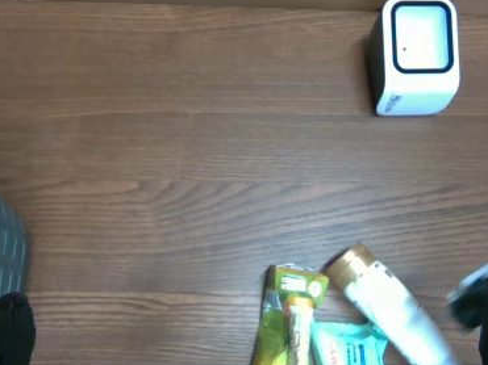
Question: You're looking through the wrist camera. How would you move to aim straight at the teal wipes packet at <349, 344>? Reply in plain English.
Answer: I'd say 95 mm to the right and 267 mm down.

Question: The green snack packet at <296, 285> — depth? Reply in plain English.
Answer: Somewhere near 428 mm.

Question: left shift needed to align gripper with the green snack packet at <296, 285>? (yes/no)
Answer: No.

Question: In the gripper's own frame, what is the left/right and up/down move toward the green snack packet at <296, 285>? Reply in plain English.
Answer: The sideways and vertical offset from the gripper's axis to the green snack packet at <296, 285> is 45 mm to the right and 223 mm down.

